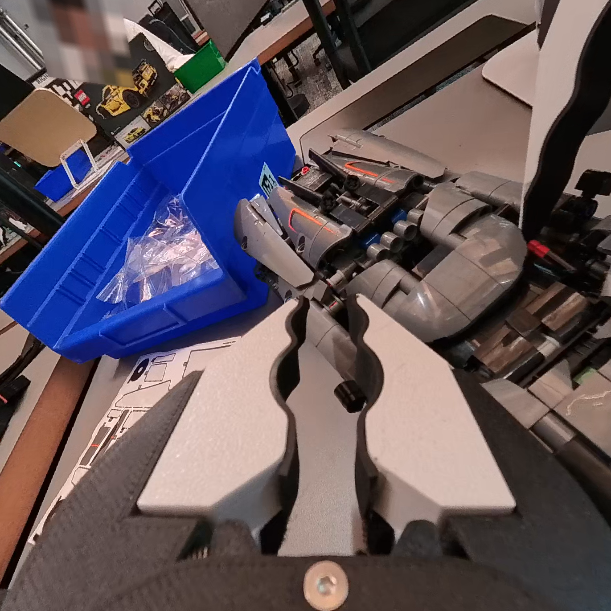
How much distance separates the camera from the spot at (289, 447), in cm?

It's about 7.1 cm away.

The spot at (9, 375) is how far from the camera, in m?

I'd estimate 0.405 m.

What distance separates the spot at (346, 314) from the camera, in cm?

I'd say 16.9 cm.

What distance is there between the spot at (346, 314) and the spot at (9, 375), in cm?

Around 41.7 cm, point to point.

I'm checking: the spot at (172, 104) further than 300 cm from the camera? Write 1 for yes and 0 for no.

0

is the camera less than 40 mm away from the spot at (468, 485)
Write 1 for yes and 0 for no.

0

